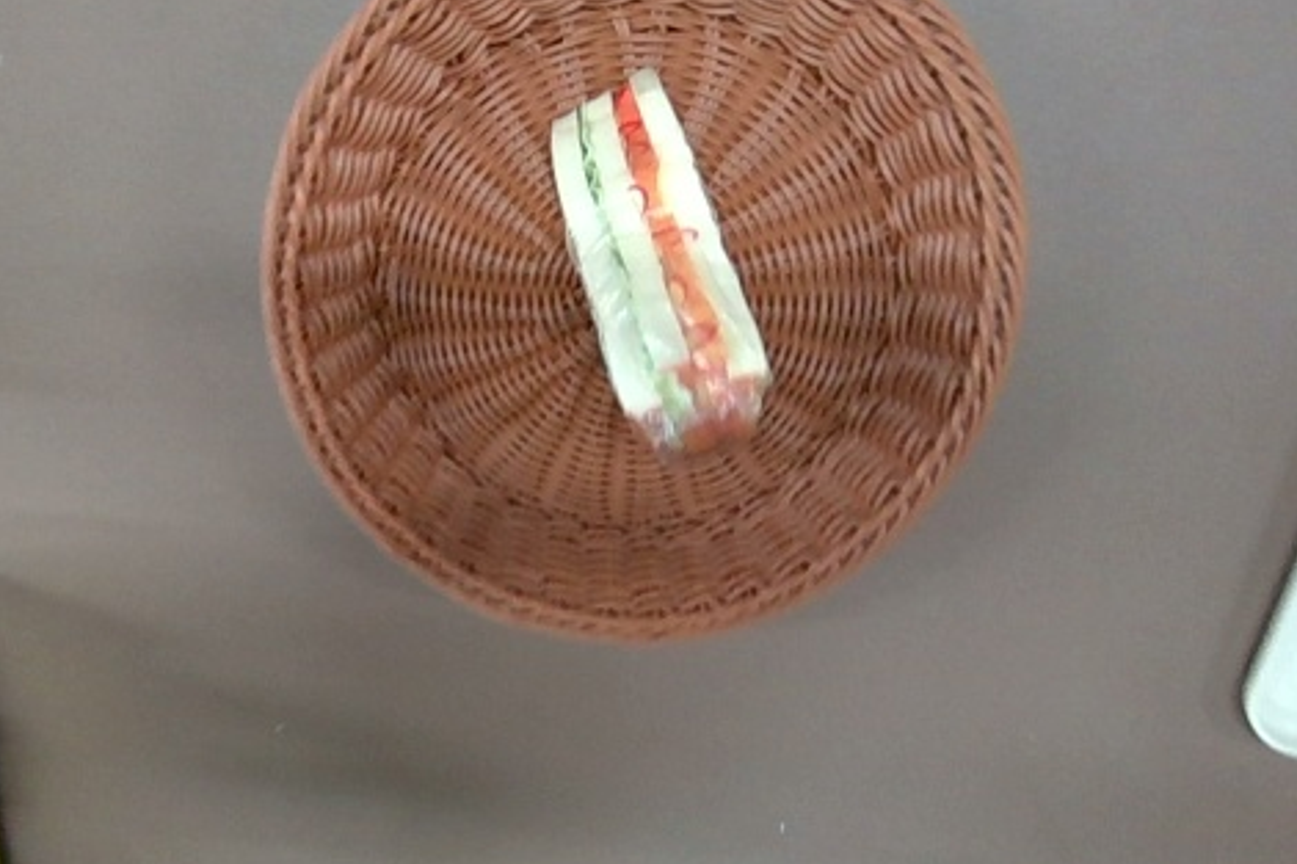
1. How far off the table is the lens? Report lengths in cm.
47.7
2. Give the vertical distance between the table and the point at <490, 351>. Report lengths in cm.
1.8
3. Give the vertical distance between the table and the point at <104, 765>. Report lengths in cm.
0.0
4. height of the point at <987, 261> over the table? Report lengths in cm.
5.3
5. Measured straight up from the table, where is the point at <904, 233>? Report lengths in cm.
1.5
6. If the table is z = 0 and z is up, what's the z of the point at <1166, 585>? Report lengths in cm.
0.0
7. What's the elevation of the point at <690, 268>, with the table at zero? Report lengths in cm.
9.7
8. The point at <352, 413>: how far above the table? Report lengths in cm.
3.8
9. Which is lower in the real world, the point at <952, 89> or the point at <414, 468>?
point at <414, 468>
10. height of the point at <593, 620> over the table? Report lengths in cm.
5.5
